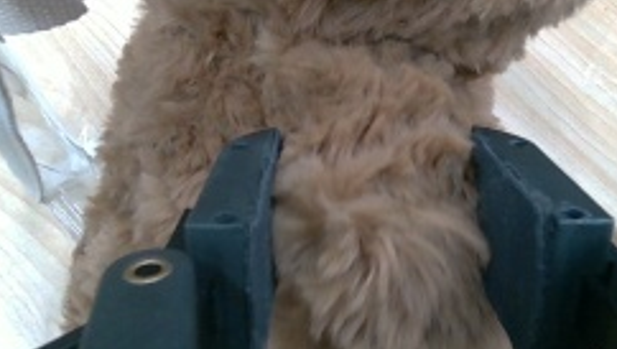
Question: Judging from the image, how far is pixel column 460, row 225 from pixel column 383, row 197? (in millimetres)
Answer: 19

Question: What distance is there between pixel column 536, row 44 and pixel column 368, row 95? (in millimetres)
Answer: 281

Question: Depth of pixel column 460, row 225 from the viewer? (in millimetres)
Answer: 86

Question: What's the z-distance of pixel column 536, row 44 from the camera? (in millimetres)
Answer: 346

